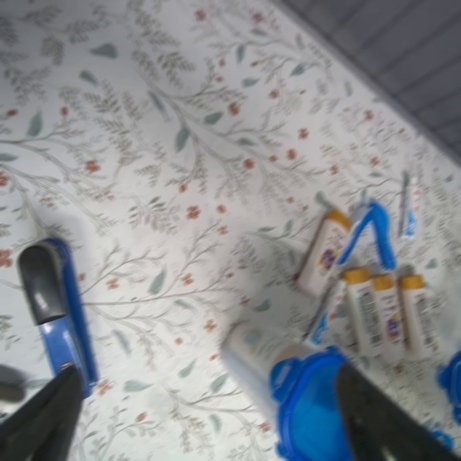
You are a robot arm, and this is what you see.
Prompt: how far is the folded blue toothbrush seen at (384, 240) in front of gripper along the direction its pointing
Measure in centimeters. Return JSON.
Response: {"answer_cm": 29.9}

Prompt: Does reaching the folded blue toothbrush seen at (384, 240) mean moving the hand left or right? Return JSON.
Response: {"answer": "right"}

